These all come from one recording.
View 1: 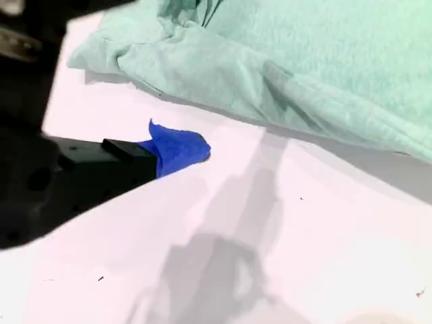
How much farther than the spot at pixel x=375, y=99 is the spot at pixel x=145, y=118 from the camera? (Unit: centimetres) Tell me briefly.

About 6.8 cm further away.

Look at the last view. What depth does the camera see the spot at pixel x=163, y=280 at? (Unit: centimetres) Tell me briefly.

About 16.3 cm from the camera.

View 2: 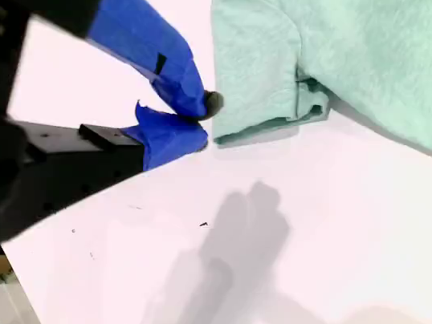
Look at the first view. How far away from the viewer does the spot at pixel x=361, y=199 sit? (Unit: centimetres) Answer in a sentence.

Its depth is about 13.1 cm.

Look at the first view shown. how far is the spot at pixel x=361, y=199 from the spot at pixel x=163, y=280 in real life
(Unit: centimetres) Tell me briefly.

About 12.2 cm, straight-line.

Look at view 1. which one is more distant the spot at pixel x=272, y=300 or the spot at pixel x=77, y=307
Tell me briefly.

Looks like the spot at pixel x=77, y=307.

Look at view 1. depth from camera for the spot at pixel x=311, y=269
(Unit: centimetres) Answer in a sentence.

Its depth is about 13.2 cm.

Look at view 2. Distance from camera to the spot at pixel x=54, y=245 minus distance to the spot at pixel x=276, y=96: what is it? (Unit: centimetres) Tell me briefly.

About 8.3 cm further away.

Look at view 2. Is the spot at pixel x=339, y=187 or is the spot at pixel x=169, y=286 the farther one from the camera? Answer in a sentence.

I think the spot at pixel x=169, y=286.

